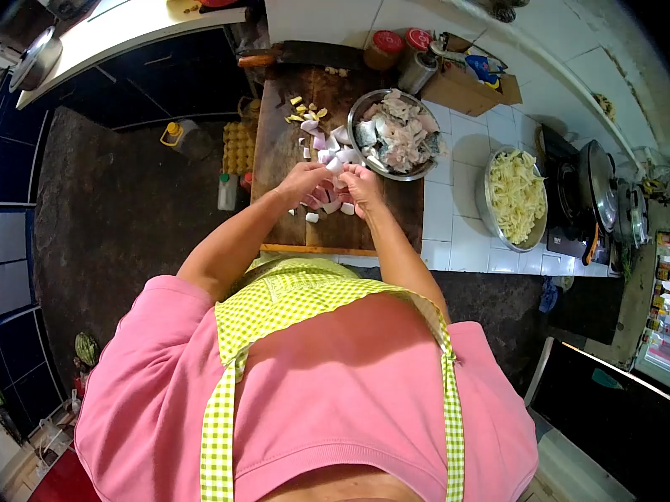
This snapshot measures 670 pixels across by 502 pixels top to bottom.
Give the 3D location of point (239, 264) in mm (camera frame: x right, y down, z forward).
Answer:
(-136, 19, 351)

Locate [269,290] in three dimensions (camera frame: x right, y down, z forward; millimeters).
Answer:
(-58, 35, 221)

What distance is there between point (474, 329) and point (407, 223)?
346 mm

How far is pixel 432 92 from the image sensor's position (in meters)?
0.55

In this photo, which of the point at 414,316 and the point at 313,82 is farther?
the point at 313,82

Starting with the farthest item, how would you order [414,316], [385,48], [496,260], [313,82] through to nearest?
[496,260] > [313,82] > [385,48] > [414,316]

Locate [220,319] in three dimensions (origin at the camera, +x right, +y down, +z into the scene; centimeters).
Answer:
(-9.3, 5.6, 19.1)

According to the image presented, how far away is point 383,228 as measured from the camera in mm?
431

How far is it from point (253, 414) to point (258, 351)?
54 mm

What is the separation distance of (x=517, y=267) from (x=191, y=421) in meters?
0.93

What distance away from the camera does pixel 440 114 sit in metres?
0.62

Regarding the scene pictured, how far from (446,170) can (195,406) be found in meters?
0.72

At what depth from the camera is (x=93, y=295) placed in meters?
1.21

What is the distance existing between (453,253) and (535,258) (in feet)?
1.39

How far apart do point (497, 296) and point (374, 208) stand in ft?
5.10

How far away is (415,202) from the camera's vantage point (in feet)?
1.92

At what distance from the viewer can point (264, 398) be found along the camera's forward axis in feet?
0.47

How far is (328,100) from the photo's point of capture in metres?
0.54

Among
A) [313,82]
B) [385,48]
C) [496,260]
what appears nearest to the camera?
[385,48]

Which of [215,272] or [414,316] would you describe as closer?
[414,316]

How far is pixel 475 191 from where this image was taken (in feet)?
2.14

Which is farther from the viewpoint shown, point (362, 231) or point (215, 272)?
point (362, 231)

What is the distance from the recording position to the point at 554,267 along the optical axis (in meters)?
0.75
